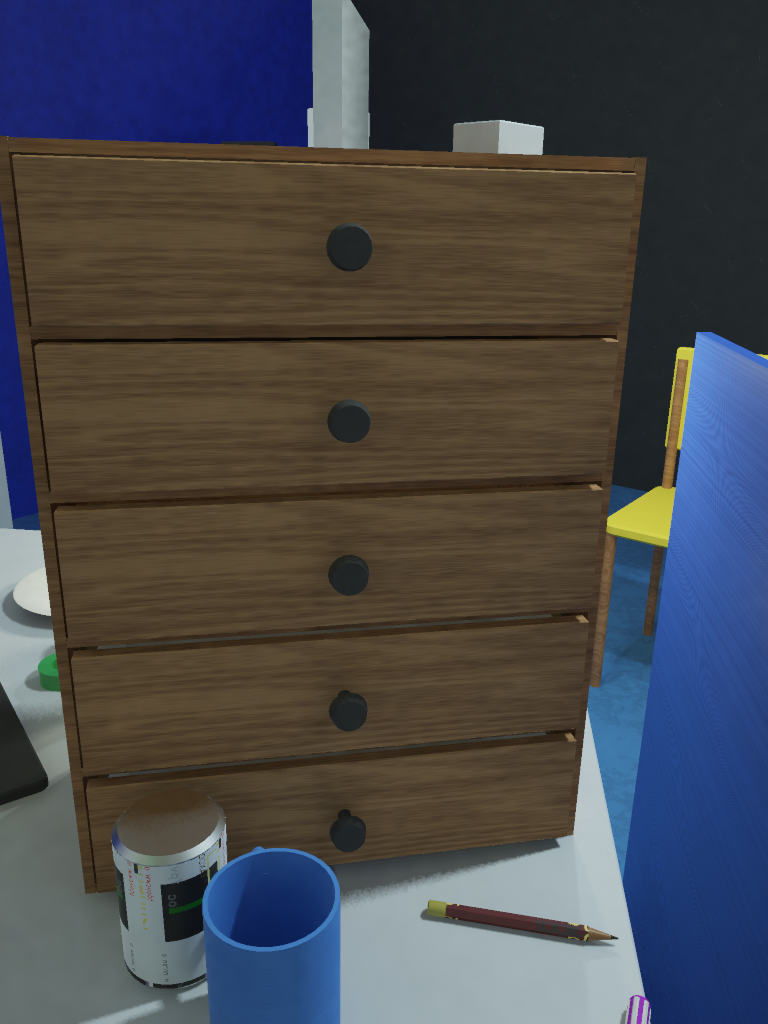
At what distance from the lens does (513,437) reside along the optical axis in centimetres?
57.8

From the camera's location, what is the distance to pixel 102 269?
49.6 cm

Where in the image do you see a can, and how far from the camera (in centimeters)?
(167,883), 53.4 centimeters

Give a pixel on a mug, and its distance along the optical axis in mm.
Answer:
(273, 916), 561 mm

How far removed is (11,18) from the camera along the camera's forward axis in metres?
2.983

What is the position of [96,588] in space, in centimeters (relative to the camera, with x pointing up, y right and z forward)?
(-5.1, -19.0, 55.8)

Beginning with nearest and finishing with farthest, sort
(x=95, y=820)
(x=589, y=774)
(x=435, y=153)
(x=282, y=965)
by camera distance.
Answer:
(x=282, y=965) < (x=435, y=153) < (x=95, y=820) < (x=589, y=774)

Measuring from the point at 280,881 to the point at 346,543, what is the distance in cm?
22.6

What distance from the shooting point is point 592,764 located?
2.665 feet

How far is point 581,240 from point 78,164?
1.009ft

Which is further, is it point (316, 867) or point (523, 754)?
point (523, 754)

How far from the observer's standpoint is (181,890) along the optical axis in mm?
539

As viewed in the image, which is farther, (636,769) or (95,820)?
(636,769)

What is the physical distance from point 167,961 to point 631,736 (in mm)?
1658

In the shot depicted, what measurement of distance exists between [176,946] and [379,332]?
0.422 meters

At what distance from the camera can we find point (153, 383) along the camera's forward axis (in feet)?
1.713

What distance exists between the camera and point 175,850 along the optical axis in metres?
0.537

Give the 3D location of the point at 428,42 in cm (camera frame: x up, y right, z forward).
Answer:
(222.2, 21.1, 399.5)

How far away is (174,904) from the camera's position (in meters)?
0.541
